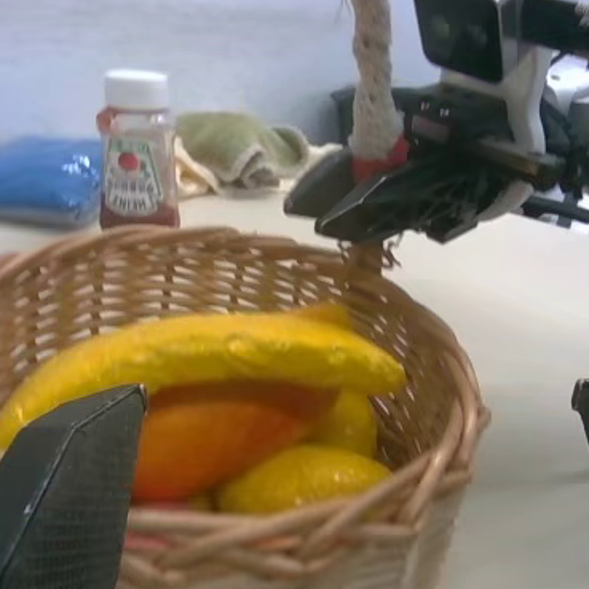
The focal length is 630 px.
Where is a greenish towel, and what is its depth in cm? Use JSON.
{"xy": [249, 155], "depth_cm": 73.7}
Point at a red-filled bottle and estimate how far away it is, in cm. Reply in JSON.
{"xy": [136, 123], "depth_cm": 49.8}
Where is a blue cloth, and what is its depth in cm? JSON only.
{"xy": [43, 181], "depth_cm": 59.9}
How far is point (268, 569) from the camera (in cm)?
15.2
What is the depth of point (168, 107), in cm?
51.3
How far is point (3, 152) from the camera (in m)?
0.651
